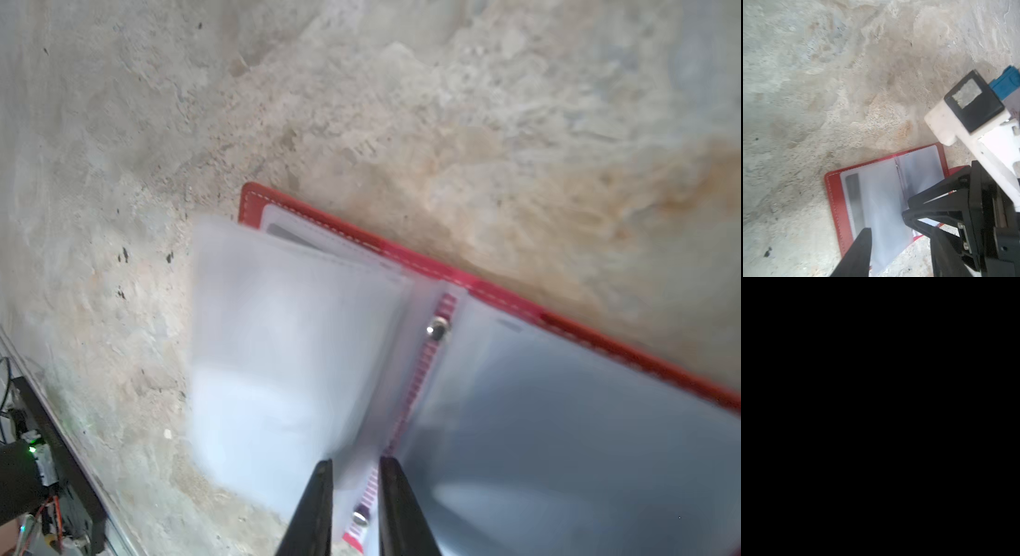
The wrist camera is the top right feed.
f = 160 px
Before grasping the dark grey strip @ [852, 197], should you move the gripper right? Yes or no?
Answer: No
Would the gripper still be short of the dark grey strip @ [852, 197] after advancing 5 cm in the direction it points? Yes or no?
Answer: Yes
